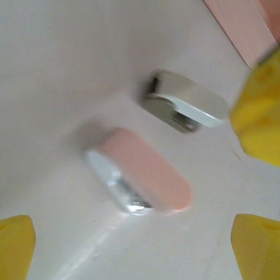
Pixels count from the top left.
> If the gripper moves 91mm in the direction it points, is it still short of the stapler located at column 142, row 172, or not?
No
